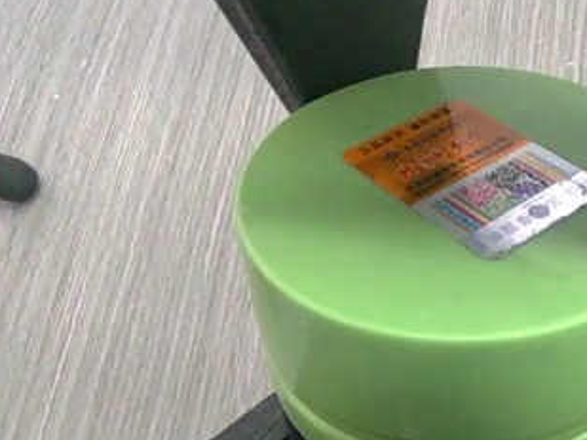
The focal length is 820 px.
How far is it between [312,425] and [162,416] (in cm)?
27.0

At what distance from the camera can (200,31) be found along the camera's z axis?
1.435 feet

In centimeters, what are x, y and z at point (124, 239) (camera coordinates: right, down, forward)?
(-7.2, 1.0, 39.2)

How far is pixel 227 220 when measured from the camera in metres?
0.384

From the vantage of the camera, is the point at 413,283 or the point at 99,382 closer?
the point at 413,283

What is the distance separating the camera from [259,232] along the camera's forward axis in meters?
0.088

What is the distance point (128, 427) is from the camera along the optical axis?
0.350m

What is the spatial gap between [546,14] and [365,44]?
0.312 metres

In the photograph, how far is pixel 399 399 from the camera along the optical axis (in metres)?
0.078

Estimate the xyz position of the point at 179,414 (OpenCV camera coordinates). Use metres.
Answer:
(-0.045, 0.080, 0.347)

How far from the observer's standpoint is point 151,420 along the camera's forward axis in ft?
1.146

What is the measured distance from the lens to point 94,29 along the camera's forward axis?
17.86 inches

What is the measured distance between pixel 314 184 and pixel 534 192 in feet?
0.079

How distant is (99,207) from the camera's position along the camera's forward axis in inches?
15.87

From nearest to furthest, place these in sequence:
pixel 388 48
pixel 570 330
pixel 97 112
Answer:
pixel 570 330
pixel 388 48
pixel 97 112

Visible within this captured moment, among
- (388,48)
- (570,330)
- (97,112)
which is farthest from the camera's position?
(97,112)

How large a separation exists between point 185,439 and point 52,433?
0.185 ft

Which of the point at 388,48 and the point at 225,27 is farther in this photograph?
the point at 225,27

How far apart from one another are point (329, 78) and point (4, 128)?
35.6 cm

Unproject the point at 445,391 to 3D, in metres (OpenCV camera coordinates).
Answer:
(0.014, 0.016, 0.076)

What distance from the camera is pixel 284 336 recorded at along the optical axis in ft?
0.279

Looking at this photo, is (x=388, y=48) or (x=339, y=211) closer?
(x=339, y=211)
